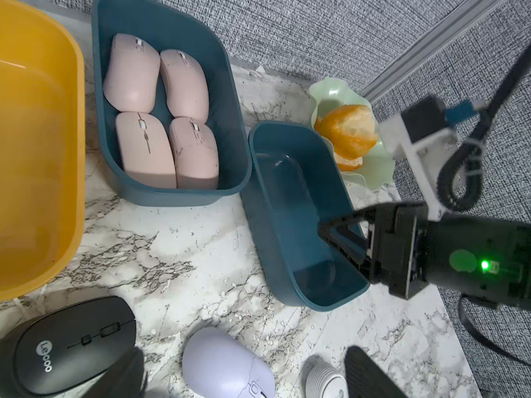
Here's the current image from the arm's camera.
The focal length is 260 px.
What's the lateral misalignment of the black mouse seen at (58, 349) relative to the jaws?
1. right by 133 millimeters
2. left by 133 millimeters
2
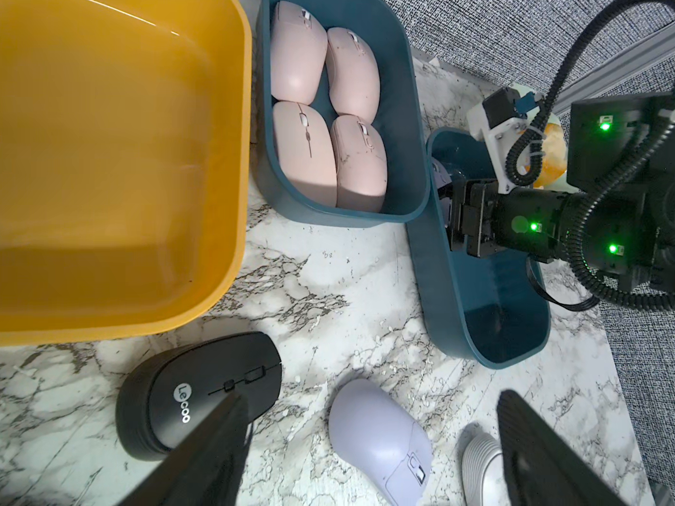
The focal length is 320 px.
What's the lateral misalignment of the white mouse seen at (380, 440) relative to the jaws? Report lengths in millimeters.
Right by 11 millimeters
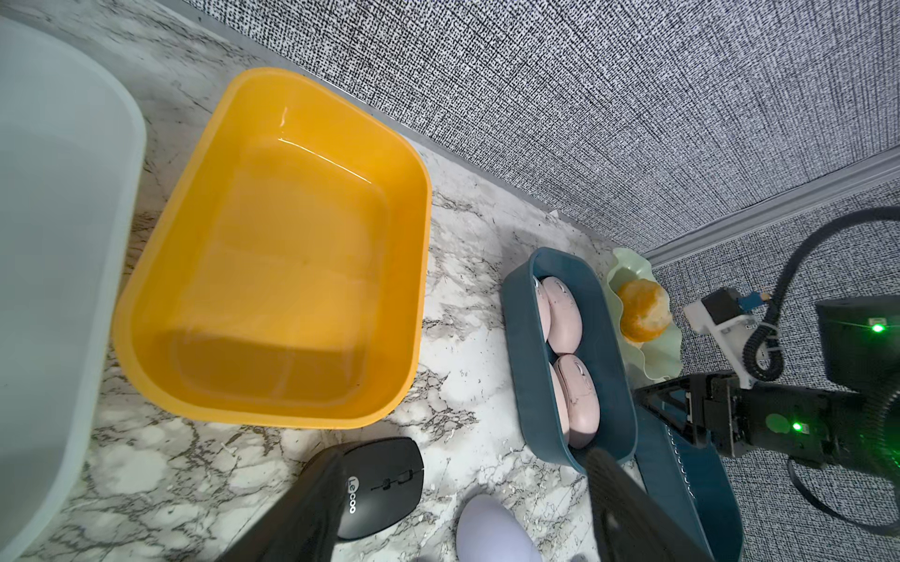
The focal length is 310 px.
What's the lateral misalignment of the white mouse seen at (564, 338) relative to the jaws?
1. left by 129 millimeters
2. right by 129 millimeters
2
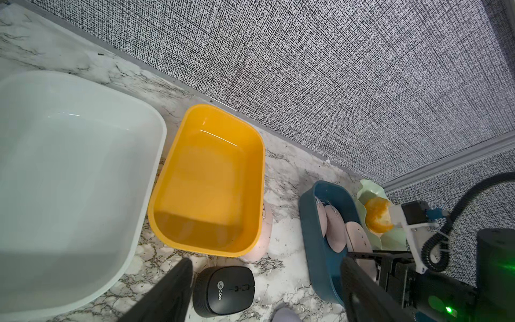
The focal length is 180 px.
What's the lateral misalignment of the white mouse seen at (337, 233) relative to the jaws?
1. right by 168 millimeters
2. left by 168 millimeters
1
